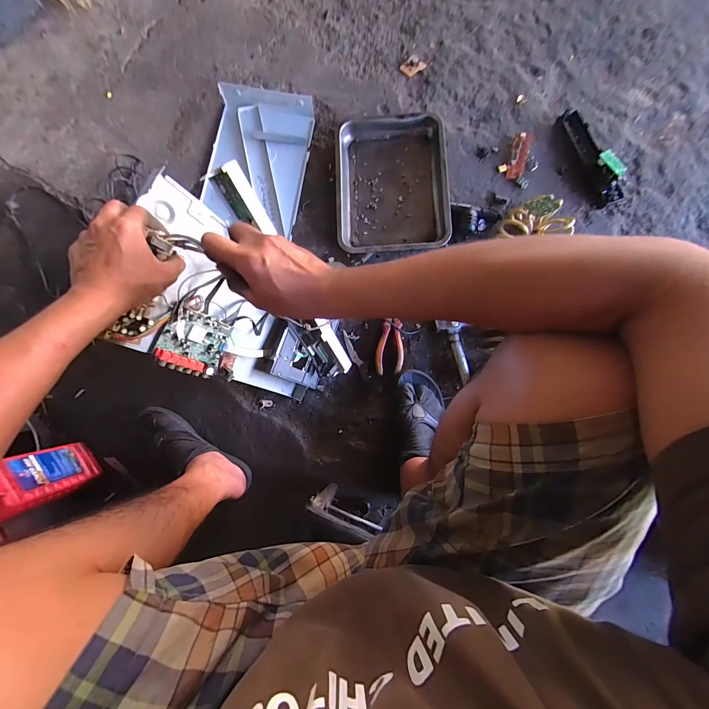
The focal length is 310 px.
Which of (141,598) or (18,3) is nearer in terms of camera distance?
(141,598)

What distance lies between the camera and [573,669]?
0.15 meters

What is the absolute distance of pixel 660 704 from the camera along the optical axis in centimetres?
12.7

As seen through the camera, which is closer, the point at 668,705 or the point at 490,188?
the point at 668,705

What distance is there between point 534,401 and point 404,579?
7.12 inches

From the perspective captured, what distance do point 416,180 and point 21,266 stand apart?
978 mm

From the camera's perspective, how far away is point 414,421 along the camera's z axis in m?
0.63

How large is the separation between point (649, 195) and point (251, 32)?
1.12 m

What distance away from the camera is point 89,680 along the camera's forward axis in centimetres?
19.5

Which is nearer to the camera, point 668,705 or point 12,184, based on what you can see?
point 668,705

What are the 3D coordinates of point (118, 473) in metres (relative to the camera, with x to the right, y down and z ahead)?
(-0.548, 0.277, 0.712)

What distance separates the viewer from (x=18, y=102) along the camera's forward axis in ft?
2.55

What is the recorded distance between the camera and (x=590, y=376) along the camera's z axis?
0.20 m

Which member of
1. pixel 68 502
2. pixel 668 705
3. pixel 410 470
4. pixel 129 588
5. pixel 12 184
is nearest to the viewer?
pixel 668 705

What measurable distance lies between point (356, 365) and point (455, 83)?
79.1cm

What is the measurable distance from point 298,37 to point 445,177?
22.61 inches

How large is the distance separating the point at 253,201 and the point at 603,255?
44.9 cm

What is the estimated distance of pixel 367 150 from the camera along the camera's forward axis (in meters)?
0.78

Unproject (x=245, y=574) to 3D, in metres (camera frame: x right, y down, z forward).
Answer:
(-0.114, 0.230, 0.321)

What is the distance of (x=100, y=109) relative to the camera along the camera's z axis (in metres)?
0.78

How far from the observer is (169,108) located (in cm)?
78.9

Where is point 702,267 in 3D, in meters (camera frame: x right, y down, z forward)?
(0.193, -0.048, 0.169)

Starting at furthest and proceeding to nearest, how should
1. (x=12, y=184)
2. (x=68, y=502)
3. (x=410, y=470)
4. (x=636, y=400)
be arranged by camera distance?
(x=12, y=184), (x=68, y=502), (x=410, y=470), (x=636, y=400)
